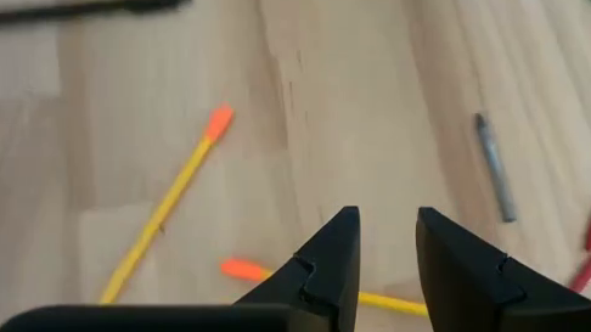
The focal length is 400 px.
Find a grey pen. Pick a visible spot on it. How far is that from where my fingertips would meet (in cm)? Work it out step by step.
Where the fingertips would meet: at (392, 223), depth ≈ 10.9 cm
Grey pen: at (483, 127), depth ≈ 31.0 cm
Ahead = object depth - fingertip depth = 31.0 - 10.9 = 20.1 cm
Right of the fingertips ≈ 9.1 cm
Down from the fingertips ≈ -4.1 cm
Straight-line distance = sqrt(ahead^2 + right^2 + down^2) = sqrt(20.1^2 + 9.1^2 + (-4.1)^2) = 22.4 cm
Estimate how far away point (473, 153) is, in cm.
30.6
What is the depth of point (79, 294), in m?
0.229
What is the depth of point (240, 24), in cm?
29.4
